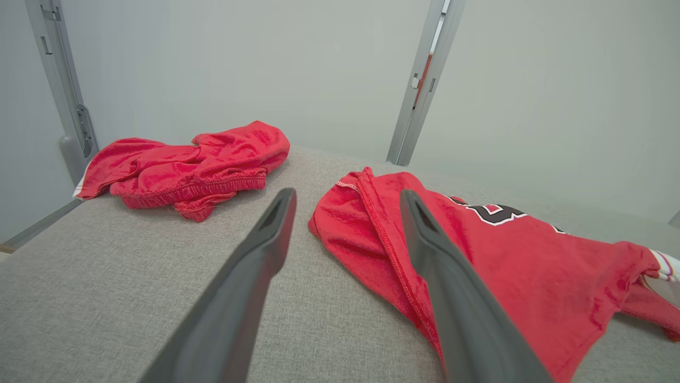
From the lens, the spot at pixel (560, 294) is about 22.1 cm away.
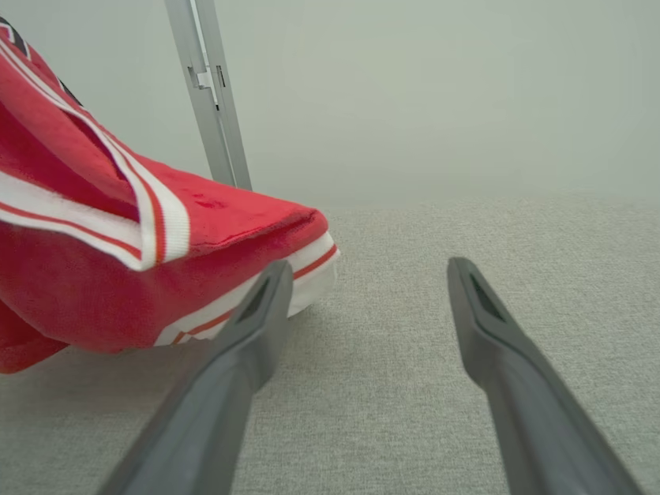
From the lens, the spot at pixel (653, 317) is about 26.0 cm away.
